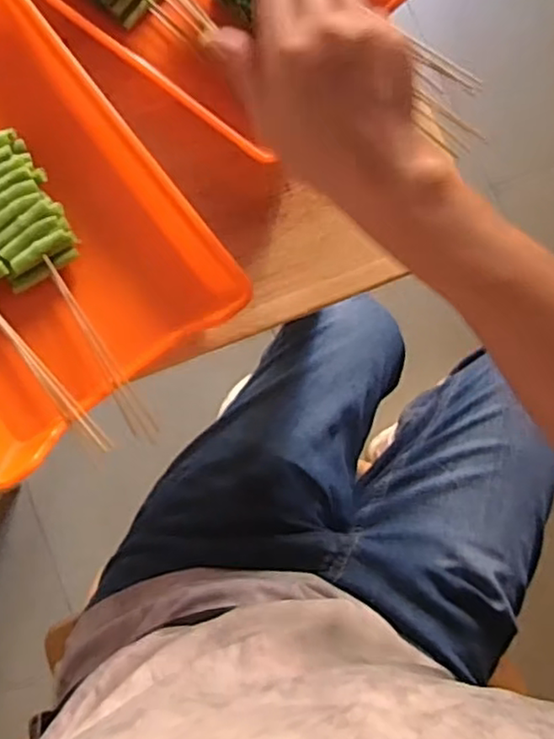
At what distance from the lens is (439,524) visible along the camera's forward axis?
632 millimetres

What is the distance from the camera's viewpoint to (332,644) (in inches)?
18.16

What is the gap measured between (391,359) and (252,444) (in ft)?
0.60

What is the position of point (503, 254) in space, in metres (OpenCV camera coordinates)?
(0.120, -0.063, 0.365)

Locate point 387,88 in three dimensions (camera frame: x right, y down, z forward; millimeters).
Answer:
(56, -146, 343)

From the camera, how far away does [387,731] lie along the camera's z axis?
0.31 metres

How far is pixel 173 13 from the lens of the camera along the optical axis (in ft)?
1.54

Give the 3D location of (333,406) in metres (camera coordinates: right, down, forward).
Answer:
(0.052, 0.033, 0.652)

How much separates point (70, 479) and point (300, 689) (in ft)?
2.68

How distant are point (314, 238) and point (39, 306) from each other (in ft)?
0.65

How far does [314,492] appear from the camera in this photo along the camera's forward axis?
25.13 inches

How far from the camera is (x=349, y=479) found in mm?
673

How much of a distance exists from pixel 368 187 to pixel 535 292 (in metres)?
0.10

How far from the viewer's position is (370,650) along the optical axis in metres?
0.47

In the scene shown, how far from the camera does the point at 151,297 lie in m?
0.46

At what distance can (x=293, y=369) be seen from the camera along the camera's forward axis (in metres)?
0.68
